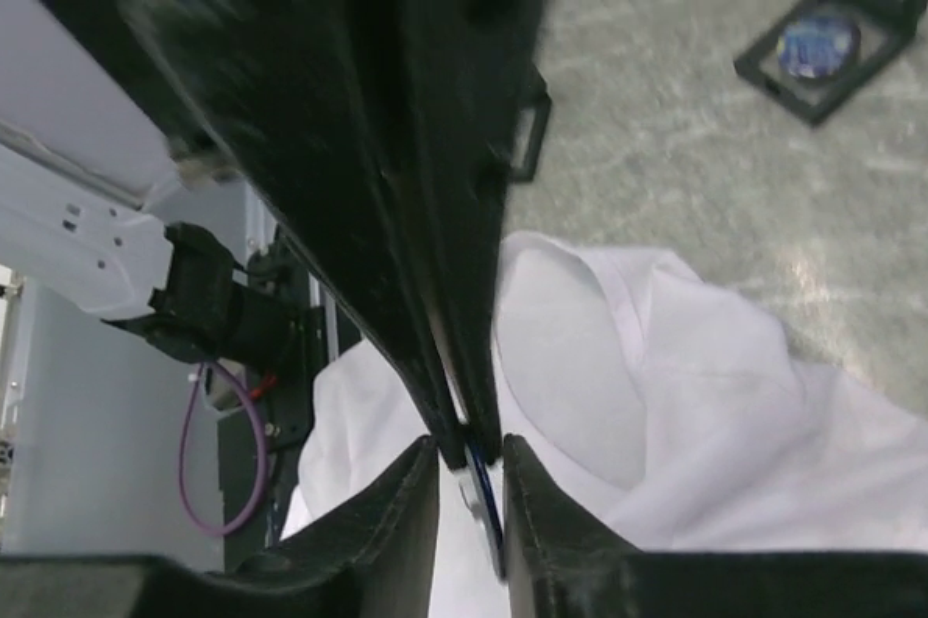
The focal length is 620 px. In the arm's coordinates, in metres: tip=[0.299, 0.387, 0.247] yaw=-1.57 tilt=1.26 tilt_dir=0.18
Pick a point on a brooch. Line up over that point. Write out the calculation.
Brooch: pixel (485, 487)
Going straight down, the gripper lands at: (469, 447)
Error right in the picture ≈ 0.003 m
Error up in the picture ≈ -0.009 m
Picture right, in the arm's axes = (cos(yaw), sin(yaw)) = (cos(-1.57), sin(-1.57)) = (0.001, -1.000)
Picture up, in the arm's axes = (-sin(yaw), cos(yaw)) = (1.000, 0.001)
Move = error right × picture right + error up × picture up = 0.003 × (0.001, -1.000) + (-0.009) × (1.000, 0.001) = (-0.009, -0.003) m
Target = tip + move = (0.299, 0.387) + (-0.009, -0.003) = (0.290, 0.384) m
Distance to move = √((-0.009)² + (-0.003)²) = 0.009 m
Lined up before the move (within 0.02 m)? 0.009 < 0.02, so yes
